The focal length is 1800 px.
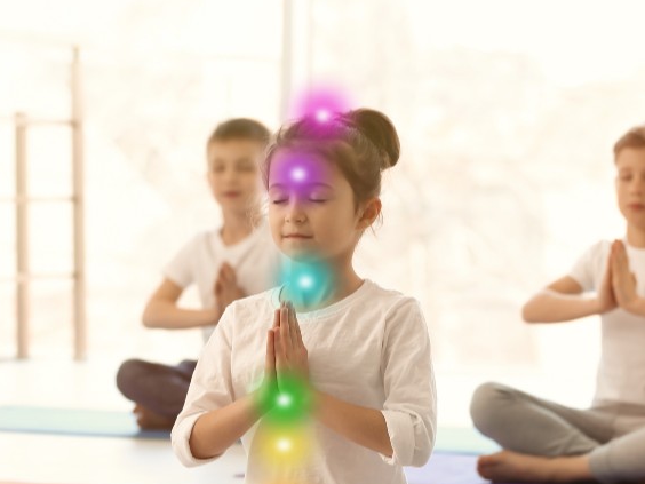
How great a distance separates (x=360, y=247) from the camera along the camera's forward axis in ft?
24.4

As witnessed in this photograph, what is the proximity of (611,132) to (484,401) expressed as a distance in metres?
3.42

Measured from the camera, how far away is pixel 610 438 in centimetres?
361

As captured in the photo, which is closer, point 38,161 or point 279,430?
point 279,430

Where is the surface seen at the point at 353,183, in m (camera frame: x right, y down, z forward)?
(0.04, -0.07, 2.26)

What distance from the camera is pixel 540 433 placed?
11.7ft

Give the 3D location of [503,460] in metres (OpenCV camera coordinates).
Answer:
(0.36, 0.43, 3.55)

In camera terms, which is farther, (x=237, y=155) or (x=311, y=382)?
(x=237, y=155)

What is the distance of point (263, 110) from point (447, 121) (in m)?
0.99

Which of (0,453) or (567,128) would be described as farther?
(567,128)

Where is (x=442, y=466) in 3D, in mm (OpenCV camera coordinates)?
(252, 473, 3786)

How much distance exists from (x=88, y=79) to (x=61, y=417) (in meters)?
3.51

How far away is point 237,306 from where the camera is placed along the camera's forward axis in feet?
7.76

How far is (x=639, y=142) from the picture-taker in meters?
3.58

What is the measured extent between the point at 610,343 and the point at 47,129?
4346 mm

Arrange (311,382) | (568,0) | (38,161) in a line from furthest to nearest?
(38,161), (568,0), (311,382)

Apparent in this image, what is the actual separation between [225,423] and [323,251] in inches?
9.9

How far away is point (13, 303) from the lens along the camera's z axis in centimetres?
813

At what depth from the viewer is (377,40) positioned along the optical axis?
722 centimetres

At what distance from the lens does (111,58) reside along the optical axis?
760 centimetres

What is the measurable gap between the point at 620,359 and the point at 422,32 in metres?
3.64

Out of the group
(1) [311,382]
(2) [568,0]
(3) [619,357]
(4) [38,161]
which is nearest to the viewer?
(1) [311,382]

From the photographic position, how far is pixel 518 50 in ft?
22.5
